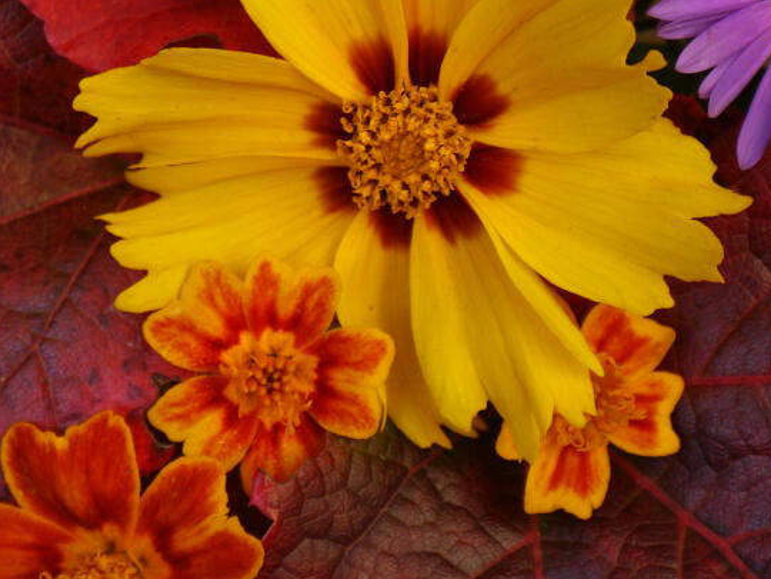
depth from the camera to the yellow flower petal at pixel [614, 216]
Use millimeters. 155 mm
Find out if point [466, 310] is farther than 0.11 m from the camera Yep
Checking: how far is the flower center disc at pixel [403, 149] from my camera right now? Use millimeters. 157 mm
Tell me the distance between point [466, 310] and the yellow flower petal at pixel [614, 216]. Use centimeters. 1.5 cm
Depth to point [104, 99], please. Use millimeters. 150 mm
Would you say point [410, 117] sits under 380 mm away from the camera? Yep
